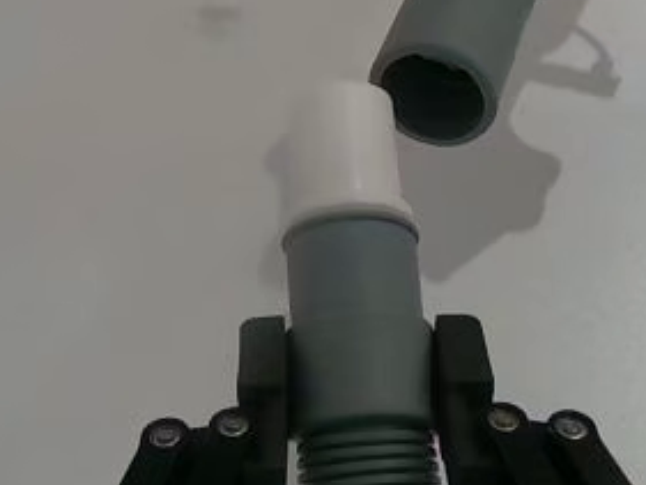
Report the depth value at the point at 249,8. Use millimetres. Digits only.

332

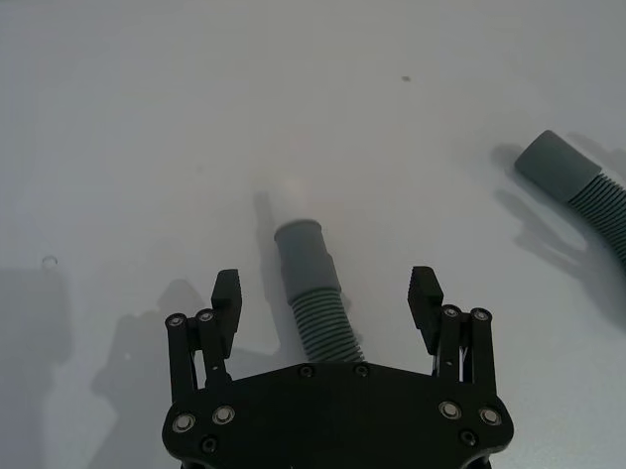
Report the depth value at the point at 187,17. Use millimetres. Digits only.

257

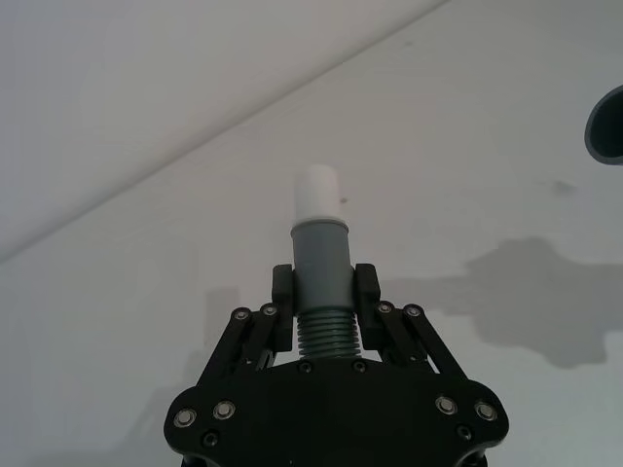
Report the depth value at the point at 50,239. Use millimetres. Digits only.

289

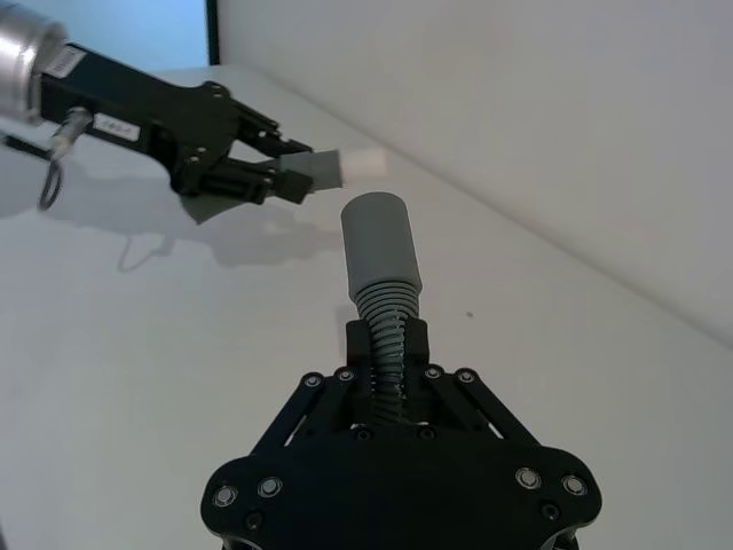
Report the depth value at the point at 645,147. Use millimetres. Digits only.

337

